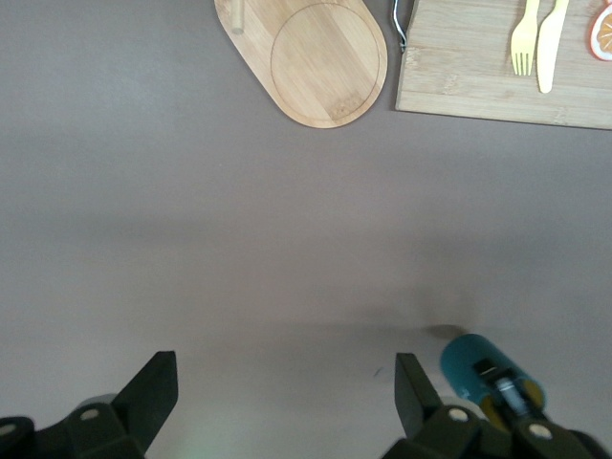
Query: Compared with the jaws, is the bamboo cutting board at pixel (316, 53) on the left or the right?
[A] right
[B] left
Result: [A] right
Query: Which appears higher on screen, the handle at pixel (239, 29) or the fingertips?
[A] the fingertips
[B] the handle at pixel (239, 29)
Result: [B] the handle at pixel (239, 29)
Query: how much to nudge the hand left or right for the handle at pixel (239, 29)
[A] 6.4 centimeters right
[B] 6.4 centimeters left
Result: [B] 6.4 centimeters left
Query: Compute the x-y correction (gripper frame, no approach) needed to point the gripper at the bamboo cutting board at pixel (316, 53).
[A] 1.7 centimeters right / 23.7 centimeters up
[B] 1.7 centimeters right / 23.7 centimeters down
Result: [A] 1.7 centimeters right / 23.7 centimeters up
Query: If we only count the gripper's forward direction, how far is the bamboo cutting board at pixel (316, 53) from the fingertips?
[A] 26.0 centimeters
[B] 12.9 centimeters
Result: [A] 26.0 centimeters
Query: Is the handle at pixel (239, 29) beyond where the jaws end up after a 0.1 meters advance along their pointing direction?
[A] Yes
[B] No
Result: [A] Yes
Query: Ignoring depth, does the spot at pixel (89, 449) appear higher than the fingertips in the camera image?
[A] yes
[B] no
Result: [B] no
